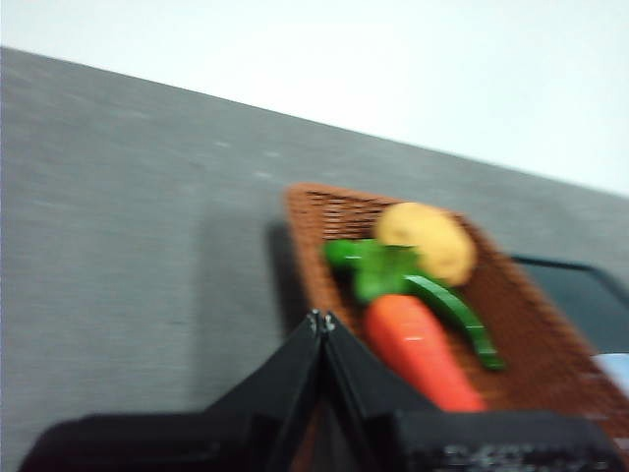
> Is the carrot at 418,344 inside a full-height crop that spans from the image's right edge to the gripper?
Yes
> From the wrist camera's view, on which side of the gripper, right or left, could another object sit while sharing the carrot at 418,344's side?
Right
> If someone wants the gripper to back off from the slim green pepper at 454,315, which way, left or right, should they move it in the camera's view?
Left
